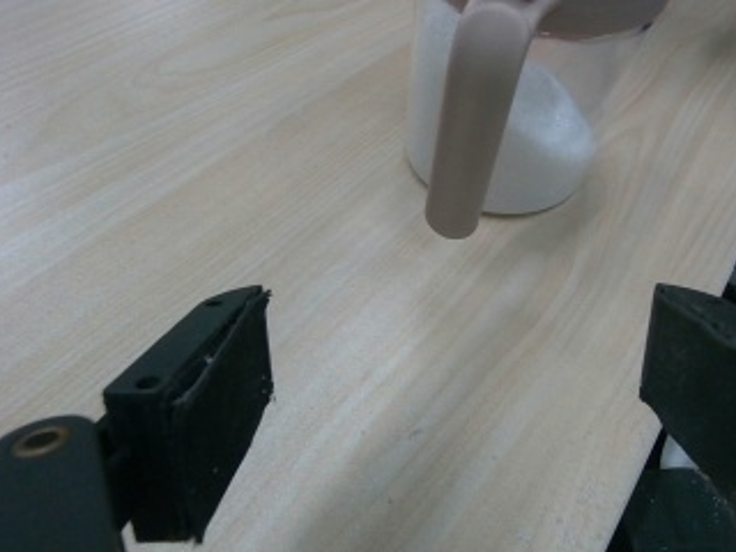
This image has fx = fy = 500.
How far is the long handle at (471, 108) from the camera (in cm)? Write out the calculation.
True size ≈ 1.8 cm
Edge pixels: (443, 99), (506, 121)
Apparent size = √((506 − 443)² + (121 − 99)²) = 67 px
Depth = focal length × true size ÷ apparent size = 500 × 1.8 ÷ 67 = 13.4 cm
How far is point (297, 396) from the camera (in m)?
0.152
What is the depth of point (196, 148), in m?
0.211
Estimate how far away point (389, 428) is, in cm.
14.8
